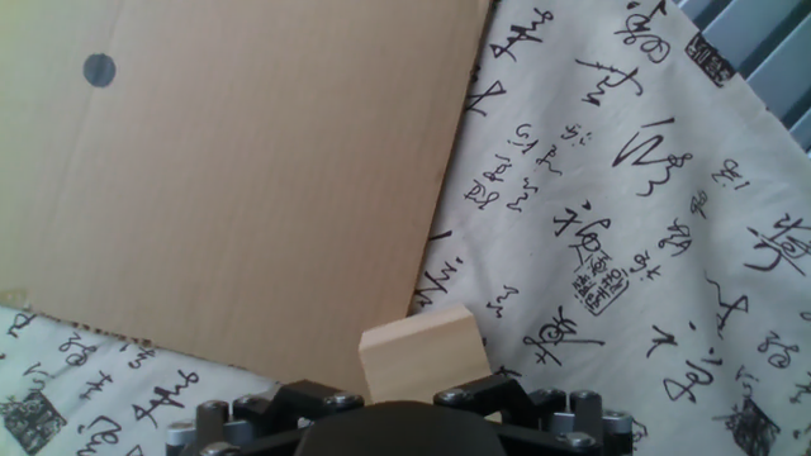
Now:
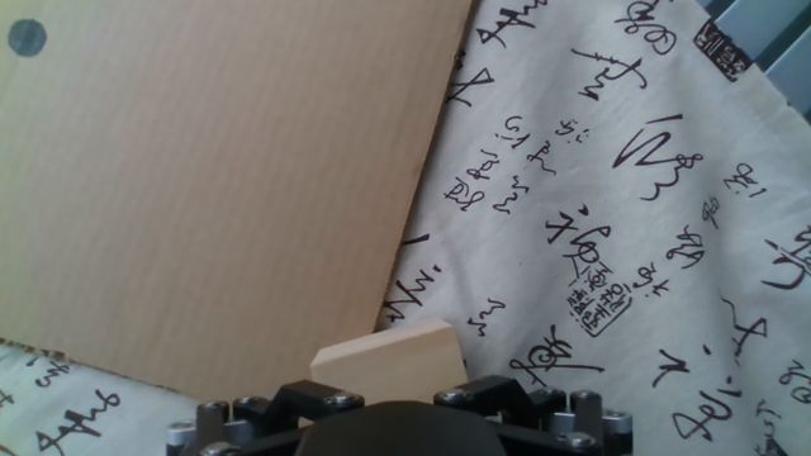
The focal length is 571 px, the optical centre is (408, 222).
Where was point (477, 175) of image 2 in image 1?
[492, 177]
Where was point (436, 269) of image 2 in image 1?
[458, 260]
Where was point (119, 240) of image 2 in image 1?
[189, 244]
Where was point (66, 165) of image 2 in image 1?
[140, 181]
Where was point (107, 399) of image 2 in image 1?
[187, 377]
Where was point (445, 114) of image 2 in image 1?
[463, 124]
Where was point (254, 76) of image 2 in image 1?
[294, 97]
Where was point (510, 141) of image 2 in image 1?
[520, 146]
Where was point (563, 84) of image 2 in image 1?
[568, 92]
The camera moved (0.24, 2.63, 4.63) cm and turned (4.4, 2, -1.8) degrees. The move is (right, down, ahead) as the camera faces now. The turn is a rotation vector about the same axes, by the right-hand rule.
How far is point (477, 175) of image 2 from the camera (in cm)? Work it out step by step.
Same point in image 1: (492, 177)
Lens distortion: small
With the camera's turn undone = (492, 177) rotated by (-4.4, -2, 1.8) degrees = (472, 223)
Shift in y = 223 − 175 = 48 px
Pixels from centre = 223 − 222 = 1 px
Depth = (focal length × move down − pixels from centre × move ahead) / shift = (571 × 2.63 − 1 × 4.63) / 48 = (1501.73 − 4.63) / 48 = 1497.1 / 48 = 31.2 cm
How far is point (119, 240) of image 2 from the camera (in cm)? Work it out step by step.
Same point in image 1: (189, 244)
Lens distortion: small
With the camera's turn undone = (189, 244) rotated by (-4.4, -2, 1.8) degrees = (163, 281)
Shift in x = 163 − 119 = 44 px
Pixels from centre = 163 − 408 = -245 px
Depth = (focal length × move right − pixels from centre × move ahead) / shift = (571 × 0.24 − (-245) × 4.63) / 44 = (137.04 − (-1134.35)) / 44 = 1271.39 / 44 = 28.9 cm
